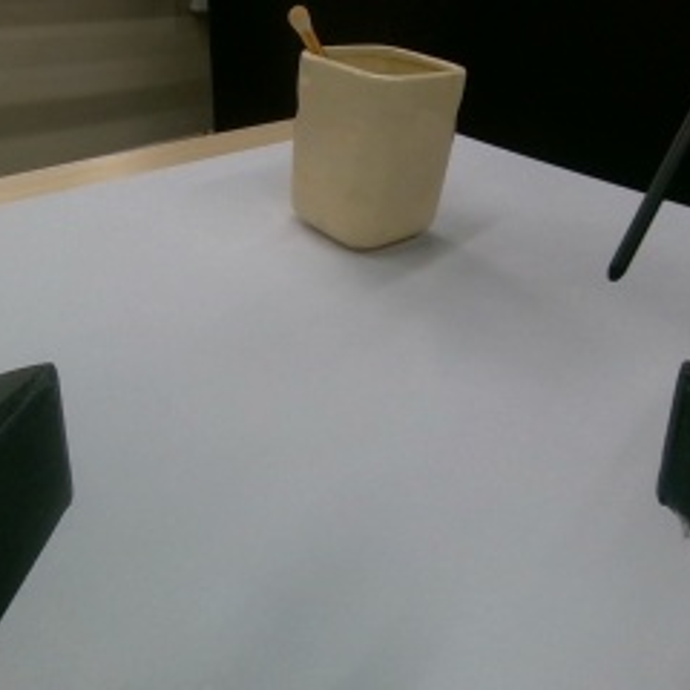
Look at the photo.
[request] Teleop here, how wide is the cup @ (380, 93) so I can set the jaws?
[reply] 101mm.
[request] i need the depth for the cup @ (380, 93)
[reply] 345mm.
